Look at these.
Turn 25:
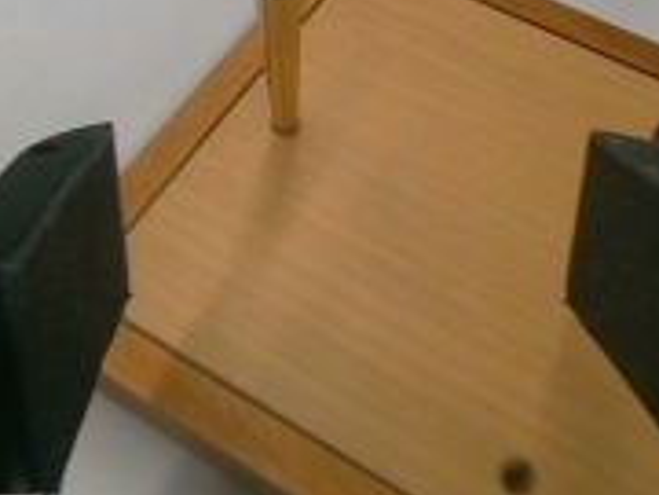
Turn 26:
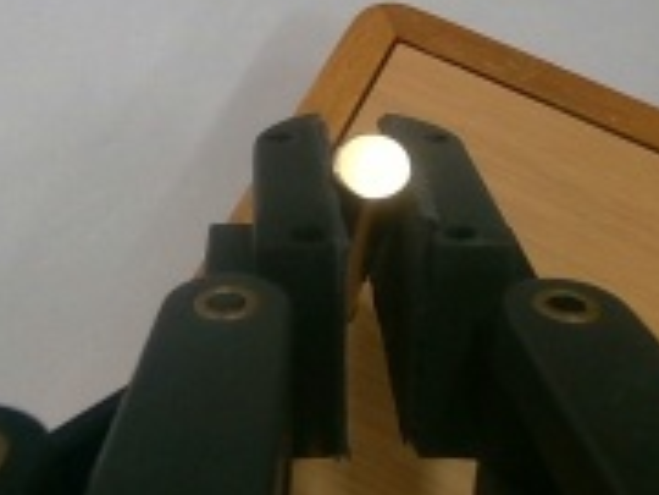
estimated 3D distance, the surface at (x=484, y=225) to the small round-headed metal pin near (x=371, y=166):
1.7 centimeters
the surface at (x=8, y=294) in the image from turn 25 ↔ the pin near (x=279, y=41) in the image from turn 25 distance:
8.2 centimeters
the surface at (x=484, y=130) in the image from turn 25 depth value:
15.9 centimeters
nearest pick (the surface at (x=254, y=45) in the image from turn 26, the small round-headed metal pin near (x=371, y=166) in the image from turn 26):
the small round-headed metal pin near (x=371, y=166) in the image from turn 26
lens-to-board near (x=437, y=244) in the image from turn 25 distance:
14.6 centimeters
